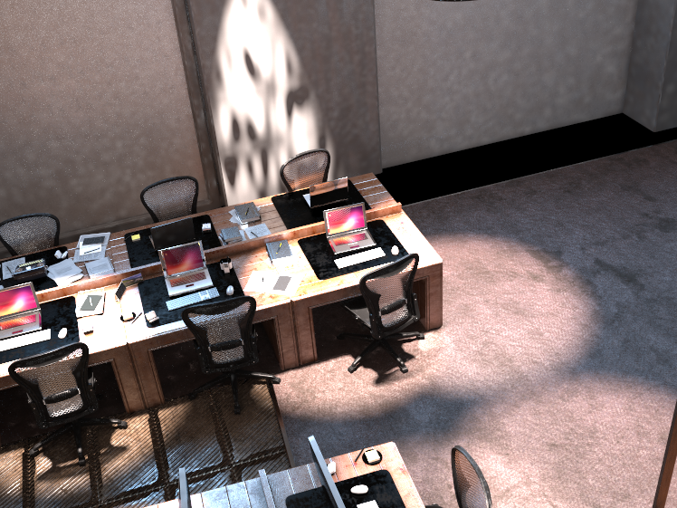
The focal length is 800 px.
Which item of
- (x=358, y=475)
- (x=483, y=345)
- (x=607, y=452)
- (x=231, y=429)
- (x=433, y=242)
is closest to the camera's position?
(x=358, y=475)

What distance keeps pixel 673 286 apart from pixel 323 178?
3514mm

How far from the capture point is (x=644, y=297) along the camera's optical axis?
7537 millimetres

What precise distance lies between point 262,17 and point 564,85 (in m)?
4.15

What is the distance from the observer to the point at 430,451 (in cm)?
619

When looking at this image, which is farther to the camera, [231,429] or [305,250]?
[305,250]

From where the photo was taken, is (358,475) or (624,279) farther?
(624,279)

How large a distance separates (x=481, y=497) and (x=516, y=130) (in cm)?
648

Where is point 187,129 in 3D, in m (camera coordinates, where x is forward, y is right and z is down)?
(8.82, -1.67, -1.38)

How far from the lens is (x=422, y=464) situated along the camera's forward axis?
6099 mm

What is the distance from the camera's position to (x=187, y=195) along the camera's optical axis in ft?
26.2

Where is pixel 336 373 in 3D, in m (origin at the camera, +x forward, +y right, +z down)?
(6.96, -0.02, 1.03)

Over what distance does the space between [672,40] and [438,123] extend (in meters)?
2.83

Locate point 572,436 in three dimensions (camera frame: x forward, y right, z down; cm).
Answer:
(622, 178, 139)

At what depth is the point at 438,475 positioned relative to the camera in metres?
6.00

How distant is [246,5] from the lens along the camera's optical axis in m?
7.98

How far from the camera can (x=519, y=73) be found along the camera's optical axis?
388 inches

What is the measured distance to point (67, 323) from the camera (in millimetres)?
6596

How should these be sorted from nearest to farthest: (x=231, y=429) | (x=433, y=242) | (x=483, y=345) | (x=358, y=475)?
1. (x=358, y=475)
2. (x=231, y=429)
3. (x=483, y=345)
4. (x=433, y=242)

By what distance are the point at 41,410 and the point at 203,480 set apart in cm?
135

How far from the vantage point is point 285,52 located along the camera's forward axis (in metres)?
8.37

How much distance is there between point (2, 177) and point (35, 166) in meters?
0.37

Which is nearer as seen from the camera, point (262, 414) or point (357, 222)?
point (262, 414)
